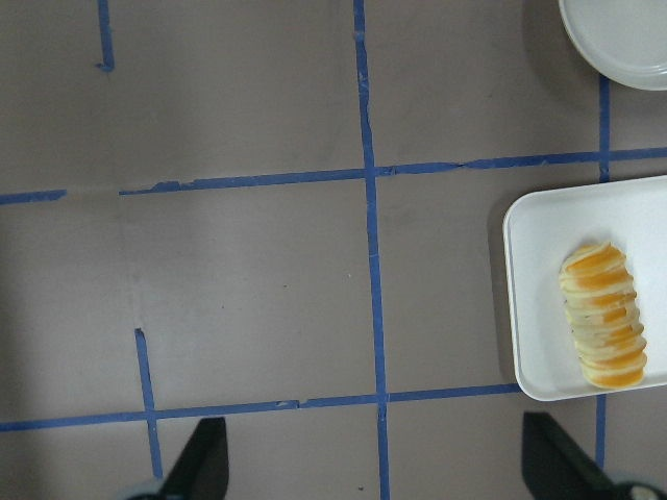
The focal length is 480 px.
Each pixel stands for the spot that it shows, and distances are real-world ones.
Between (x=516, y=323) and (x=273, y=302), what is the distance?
0.26 m

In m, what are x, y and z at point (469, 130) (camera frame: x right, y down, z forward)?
(0.133, -0.119, 0.483)

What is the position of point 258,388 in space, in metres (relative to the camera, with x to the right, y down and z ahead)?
(-0.081, 0.147, 0.515)

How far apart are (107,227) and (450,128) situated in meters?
0.36

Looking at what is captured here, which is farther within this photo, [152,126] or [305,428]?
[305,428]

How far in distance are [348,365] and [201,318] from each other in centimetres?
16.1

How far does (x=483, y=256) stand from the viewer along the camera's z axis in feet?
1.65

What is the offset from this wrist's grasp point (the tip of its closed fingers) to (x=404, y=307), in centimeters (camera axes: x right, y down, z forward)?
(6.1, 0.3, 34.7)

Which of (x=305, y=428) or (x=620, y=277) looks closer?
(x=620, y=277)

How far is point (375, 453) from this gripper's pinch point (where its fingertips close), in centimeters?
40.5

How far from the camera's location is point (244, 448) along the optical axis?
524 millimetres

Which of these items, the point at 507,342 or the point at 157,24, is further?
the point at 507,342

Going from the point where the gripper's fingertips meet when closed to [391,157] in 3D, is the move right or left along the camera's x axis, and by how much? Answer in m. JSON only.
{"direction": "right", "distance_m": 0.044}

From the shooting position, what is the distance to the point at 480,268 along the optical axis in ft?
1.65

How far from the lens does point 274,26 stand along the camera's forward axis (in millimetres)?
464

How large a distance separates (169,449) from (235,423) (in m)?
0.08

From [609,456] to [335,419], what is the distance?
310mm

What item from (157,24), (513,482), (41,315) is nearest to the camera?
(157,24)

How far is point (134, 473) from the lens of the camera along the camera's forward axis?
526 millimetres

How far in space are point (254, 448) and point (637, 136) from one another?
51.3 centimetres

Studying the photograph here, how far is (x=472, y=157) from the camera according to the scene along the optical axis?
19.15 inches

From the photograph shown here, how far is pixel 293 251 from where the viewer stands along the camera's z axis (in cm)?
49.5

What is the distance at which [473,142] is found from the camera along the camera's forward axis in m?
0.48

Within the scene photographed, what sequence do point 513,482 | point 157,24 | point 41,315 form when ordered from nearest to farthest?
point 157,24 < point 41,315 < point 513,482

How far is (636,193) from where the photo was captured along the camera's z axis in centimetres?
49.4

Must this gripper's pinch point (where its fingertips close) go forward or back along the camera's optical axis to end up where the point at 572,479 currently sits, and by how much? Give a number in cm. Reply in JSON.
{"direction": "back", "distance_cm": 4.6}

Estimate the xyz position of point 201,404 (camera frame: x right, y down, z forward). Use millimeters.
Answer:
(-143, 165, 516)
